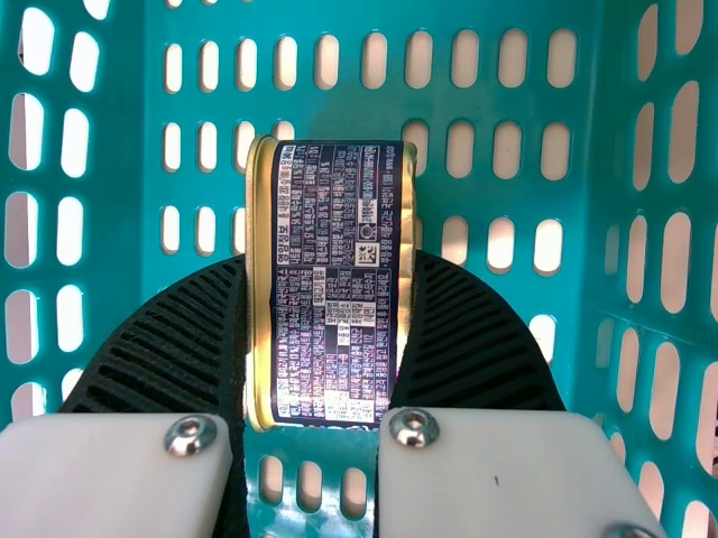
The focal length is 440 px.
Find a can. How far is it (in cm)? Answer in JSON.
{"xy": [330, 204], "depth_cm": 12.8}
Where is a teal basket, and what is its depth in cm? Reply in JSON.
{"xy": [581, 142], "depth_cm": 16.9}
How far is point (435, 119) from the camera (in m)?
0.175
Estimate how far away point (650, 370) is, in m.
0.136
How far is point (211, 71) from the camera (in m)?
0.186
